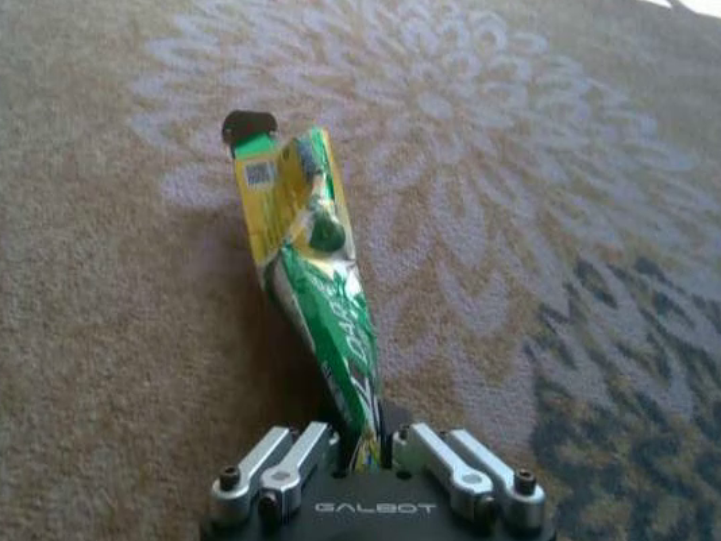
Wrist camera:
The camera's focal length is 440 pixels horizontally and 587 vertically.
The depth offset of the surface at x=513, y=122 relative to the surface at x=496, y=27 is -159 millimetres.
